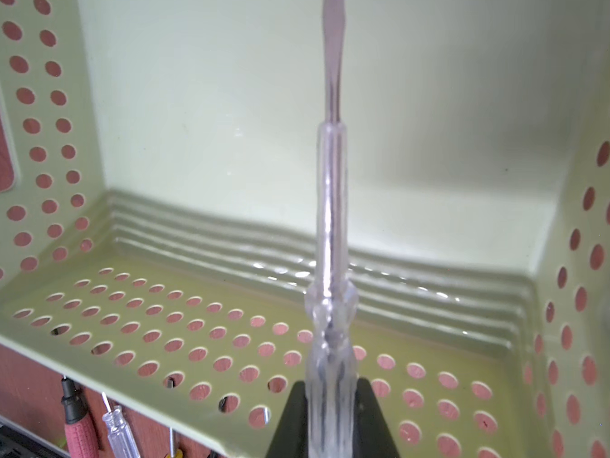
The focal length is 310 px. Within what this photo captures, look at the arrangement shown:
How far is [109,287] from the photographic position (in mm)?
208

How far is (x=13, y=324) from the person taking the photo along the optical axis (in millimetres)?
179

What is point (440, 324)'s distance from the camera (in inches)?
6.07

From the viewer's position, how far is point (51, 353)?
0.536 ft

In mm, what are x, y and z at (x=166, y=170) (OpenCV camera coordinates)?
(-85, -34, 200)

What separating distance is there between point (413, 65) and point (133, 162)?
0.587 ft

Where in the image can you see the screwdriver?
[329, 240]

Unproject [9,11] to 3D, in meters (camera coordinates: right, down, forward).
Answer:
(-0.149, -0.103, 0.170)

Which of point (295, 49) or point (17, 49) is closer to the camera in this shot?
point (295, 49)

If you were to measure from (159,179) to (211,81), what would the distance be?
0.071m

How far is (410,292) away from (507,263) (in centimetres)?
4.8

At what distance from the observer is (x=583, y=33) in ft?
0.330

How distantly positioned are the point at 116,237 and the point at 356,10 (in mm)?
214

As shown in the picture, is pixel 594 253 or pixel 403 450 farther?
pixel 403 450

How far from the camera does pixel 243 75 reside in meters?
0.160

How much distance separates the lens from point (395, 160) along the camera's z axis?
140 millimetres

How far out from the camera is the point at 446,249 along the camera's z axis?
0.142 metres

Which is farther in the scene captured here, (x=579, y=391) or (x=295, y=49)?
(x=295, y=49)
